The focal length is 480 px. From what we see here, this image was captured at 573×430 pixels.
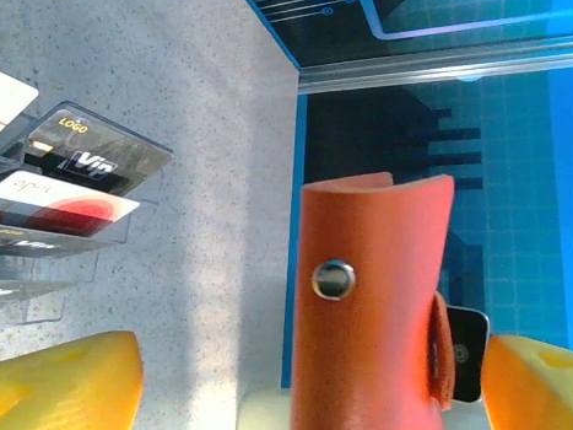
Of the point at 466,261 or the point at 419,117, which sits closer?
the point at 466,261

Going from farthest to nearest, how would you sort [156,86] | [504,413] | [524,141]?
1. [524,141]
2. [156,86]
3. [504,413]

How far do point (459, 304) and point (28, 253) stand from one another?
0.630 metres

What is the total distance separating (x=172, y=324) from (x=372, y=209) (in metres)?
0.433

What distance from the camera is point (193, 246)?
0.516 metres

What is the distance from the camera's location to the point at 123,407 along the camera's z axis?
0.090m

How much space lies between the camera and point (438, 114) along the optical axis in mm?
805

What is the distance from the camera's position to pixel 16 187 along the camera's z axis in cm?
22.4

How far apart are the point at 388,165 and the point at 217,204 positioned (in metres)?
0.371

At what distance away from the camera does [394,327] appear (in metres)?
0.085

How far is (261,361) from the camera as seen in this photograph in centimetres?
67.6

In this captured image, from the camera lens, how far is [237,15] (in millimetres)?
617

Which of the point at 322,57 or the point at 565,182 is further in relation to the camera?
the point at 322,57

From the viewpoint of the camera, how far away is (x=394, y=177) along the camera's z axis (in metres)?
0.816

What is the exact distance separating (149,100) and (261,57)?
290 millimetres

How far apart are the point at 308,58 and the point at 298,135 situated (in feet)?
0.459

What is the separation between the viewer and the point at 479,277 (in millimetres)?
737

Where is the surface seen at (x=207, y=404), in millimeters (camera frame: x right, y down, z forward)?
(-86, 207, 541)

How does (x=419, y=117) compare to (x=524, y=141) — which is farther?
(x=419, y=117)

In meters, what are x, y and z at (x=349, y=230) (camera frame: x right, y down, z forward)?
(0.011, 0.002, 0.080)

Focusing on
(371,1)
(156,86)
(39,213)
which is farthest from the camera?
(371,1)

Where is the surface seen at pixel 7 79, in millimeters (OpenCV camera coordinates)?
(-110, -54, 189)

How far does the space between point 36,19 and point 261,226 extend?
16.13 inches
